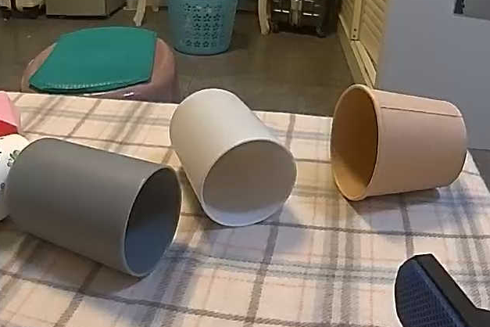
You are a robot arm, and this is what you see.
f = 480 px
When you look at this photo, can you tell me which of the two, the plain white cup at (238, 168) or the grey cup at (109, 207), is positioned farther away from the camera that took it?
the plain white cup
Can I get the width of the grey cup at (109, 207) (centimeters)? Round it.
~7 cm
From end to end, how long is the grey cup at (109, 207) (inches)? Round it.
~5 in
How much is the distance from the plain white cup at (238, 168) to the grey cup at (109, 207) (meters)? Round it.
~0.10 m
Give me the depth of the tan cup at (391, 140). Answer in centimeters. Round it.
~32 cm
